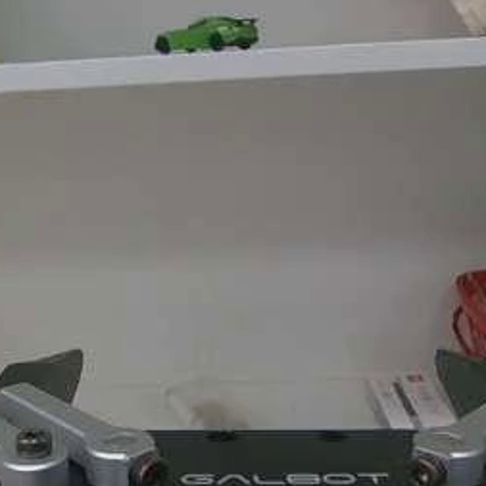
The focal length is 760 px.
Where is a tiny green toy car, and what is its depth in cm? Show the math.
Position in the image: (216, 35)
Edges: (157, 38), (259, 31)
Apparent size = √((259 - 157)² + (38 - 31)²) = 102 px
Real size ≈ 7.7 cm
Distance from the camera = focal length × real size / apparent size = 760 × 7.7 / 102 = 57.4 cm
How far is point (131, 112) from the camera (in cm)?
74.4
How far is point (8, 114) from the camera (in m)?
0.751
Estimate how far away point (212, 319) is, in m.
0.782
